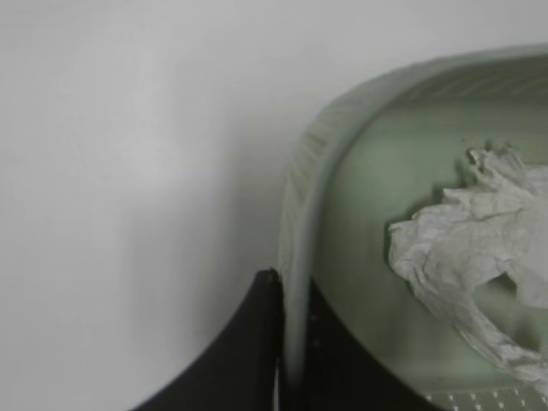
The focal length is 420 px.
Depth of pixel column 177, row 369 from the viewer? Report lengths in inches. approximately 9.0in
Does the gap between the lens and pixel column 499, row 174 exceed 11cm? yes
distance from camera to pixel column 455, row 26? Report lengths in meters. approximately 0.224m
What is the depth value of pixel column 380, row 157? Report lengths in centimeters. approximately 19.1cm
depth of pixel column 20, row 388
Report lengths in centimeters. approximately 21.5cm
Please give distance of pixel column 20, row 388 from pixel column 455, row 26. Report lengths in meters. approximately 0.292m
